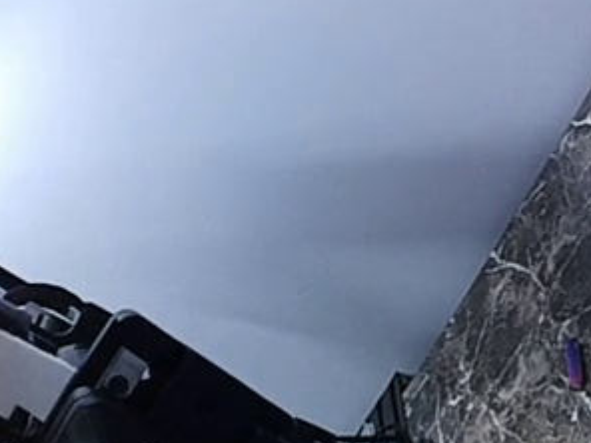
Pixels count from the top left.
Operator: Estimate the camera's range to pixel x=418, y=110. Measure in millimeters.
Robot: I'd say 706 millimeters.
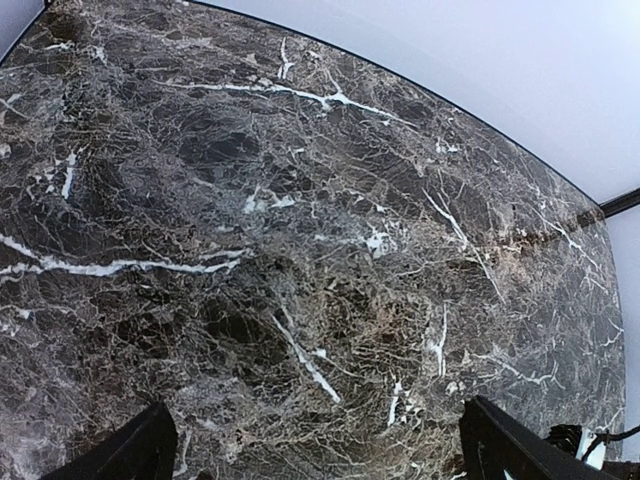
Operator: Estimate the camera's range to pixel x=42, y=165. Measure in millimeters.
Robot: I'd say 206 millimeters.
